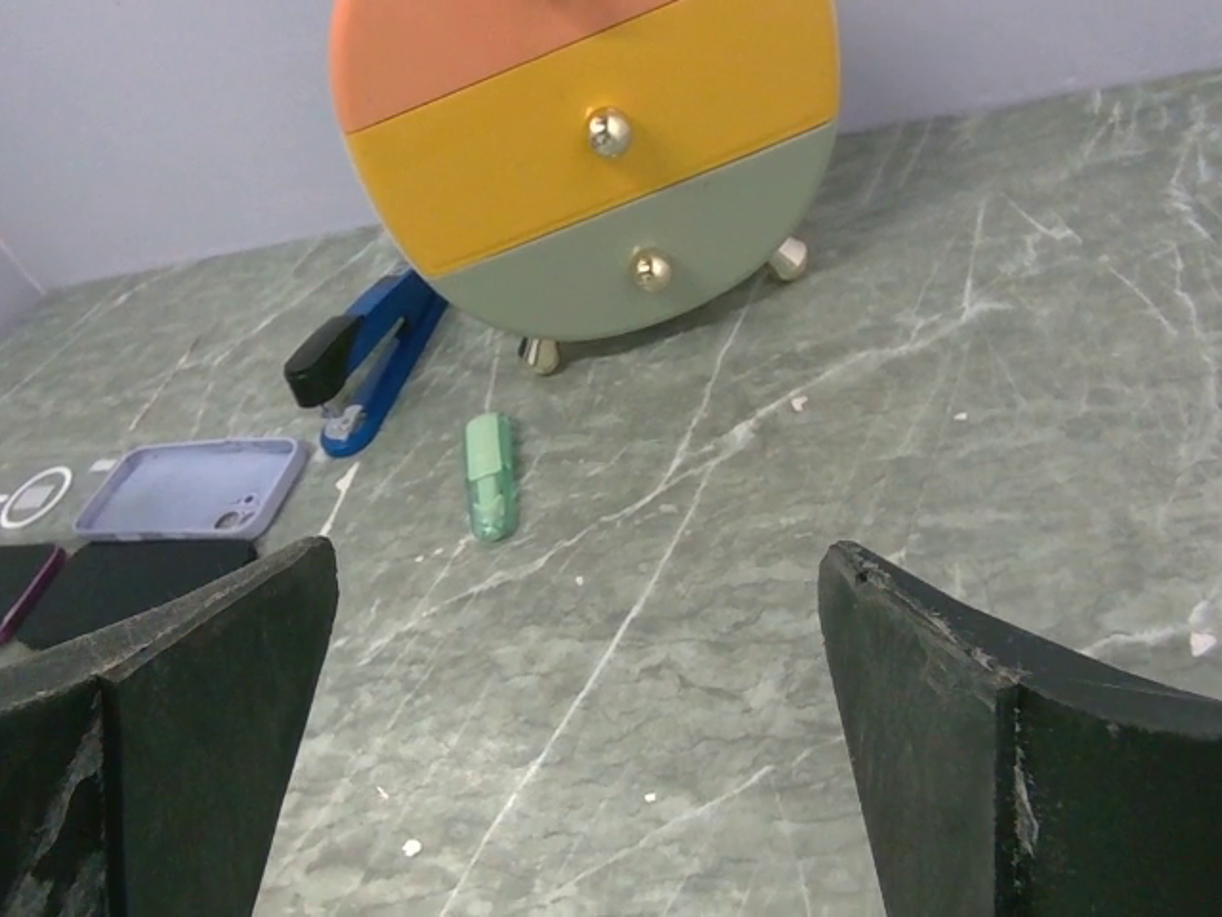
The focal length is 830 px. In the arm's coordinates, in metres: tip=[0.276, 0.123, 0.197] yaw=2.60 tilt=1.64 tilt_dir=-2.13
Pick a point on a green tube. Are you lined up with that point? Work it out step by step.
Green tube: at (489, 444)
Where the gripper would land if lowered straight down: (773, 885)
Offset right in the image ≈ -0.122 m
Offset up in the image ≈ 0.228 m
Image right, in the arm's axes = (cos(yaw), sin(yaw)) = (cos(2.60), sin(2.60)) = (-0.857, 0.516)
Image up, in the arm's axes = (-sin(yaw), cos(yaw)) = (-0.516, -0.857)
Move = offset right × image right + offset up × image up = -0.122 × (-0.857, 0.516) + 0.228 × (-0.516, -0.857) = (-0.013, -0.258) m
Target = tip + move = (0.276, 0.123) + (-0.013, -0.258) = (0.263, -0.135) m
Length of the move = √((-0.013)² + (-0.258)²) = 0.258 m
Lined up (within 0.02 m)? 0.258 ≥ 0.02, so no
